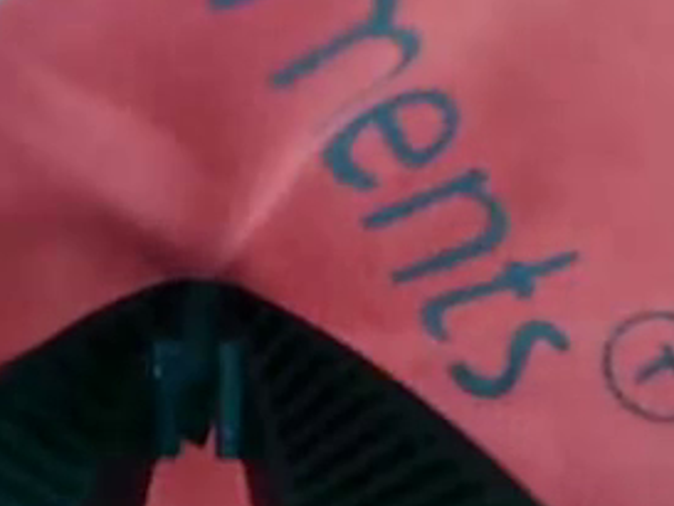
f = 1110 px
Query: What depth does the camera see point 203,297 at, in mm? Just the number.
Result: 130
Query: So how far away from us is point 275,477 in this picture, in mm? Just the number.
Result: 99
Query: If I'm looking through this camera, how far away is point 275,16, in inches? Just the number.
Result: 4.6
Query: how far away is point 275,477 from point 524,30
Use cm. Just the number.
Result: 5.5
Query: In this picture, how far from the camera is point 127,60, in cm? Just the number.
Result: 12.0
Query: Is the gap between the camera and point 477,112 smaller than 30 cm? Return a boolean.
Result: true
